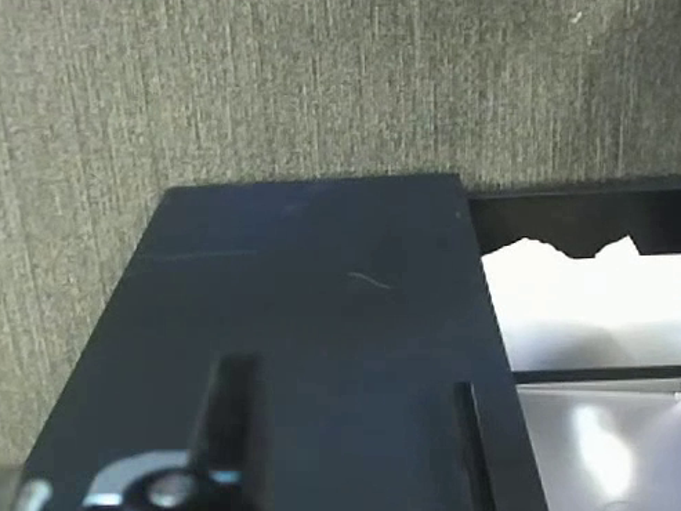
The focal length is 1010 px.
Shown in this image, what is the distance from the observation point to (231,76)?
1119 mm

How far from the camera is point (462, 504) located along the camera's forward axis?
1.749 ft

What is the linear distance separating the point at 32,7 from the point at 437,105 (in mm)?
449

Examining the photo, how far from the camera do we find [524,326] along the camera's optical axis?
3.313ft

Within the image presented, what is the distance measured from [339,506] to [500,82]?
668mm

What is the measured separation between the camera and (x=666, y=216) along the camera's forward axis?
1.015 meters

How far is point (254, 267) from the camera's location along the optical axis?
2.920 ft

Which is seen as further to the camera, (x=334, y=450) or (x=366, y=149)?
(x=366, y=149)

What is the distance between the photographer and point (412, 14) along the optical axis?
3.551 feet

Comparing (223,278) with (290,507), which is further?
(223,278)

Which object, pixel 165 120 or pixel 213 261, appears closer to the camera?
pixel 213 261

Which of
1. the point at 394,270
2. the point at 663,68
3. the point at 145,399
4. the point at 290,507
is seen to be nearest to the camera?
the point at 290,507

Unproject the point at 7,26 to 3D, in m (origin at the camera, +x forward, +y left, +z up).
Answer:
(1.118, 0.361, 0.248)

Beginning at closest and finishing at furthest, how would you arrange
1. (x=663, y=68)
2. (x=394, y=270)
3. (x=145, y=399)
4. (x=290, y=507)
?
(x=290, y=507), (x=145, y=399), (x=394, y=270), (x=663, y=68)

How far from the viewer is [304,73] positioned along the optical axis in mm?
1114

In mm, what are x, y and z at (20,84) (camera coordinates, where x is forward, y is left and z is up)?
(1141, 355, 189)

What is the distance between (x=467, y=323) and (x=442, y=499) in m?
0.220

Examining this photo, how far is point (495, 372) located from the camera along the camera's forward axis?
668 mm

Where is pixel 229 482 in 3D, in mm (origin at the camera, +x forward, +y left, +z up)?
(119, 13, -27)

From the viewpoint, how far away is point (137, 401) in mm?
687

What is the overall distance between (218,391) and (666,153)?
41.78 inches

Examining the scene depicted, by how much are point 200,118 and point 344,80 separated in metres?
0.167

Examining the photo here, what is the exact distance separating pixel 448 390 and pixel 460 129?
52.7 centimetres
